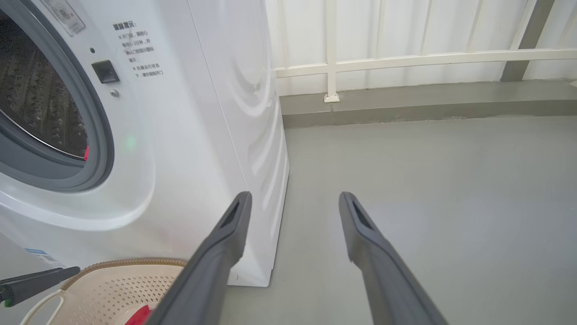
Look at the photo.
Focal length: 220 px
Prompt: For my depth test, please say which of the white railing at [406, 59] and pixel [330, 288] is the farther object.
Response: white railing at [406, 59]

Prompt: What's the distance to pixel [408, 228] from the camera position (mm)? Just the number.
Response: 532

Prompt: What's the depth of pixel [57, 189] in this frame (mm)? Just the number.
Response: 357

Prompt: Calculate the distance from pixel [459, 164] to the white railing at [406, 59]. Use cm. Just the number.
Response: 47.7

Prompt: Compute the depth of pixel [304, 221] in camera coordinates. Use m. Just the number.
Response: 0.597

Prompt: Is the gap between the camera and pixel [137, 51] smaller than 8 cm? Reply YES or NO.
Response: NO

